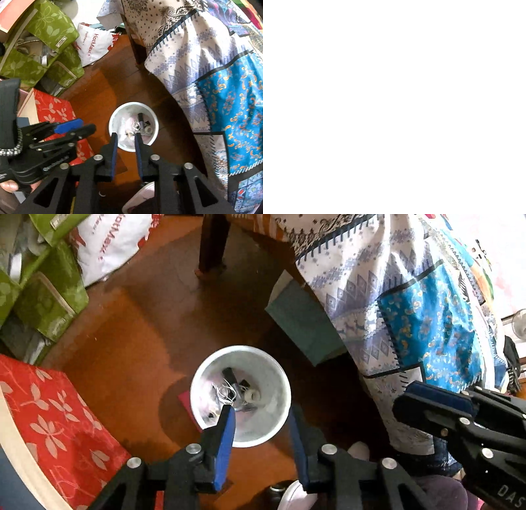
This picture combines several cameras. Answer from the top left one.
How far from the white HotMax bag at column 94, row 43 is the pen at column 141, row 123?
22.7 in

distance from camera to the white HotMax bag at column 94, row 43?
23.8 in

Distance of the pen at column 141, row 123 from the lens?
21.1 in

